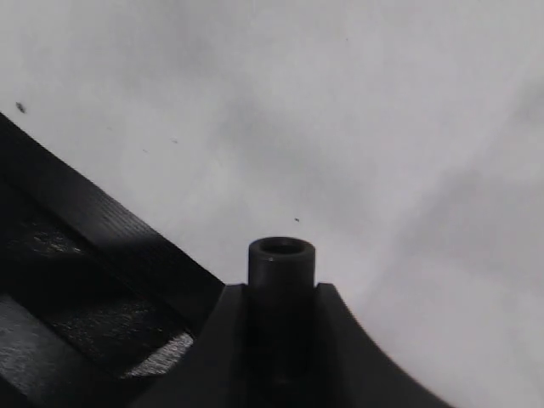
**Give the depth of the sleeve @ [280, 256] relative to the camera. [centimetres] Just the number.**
10.6

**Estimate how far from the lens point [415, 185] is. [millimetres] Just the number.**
276

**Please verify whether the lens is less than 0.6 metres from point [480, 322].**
yes

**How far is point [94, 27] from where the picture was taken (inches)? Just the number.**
11.7

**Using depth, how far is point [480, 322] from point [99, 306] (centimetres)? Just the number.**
26.0

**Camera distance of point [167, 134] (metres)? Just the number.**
0.297

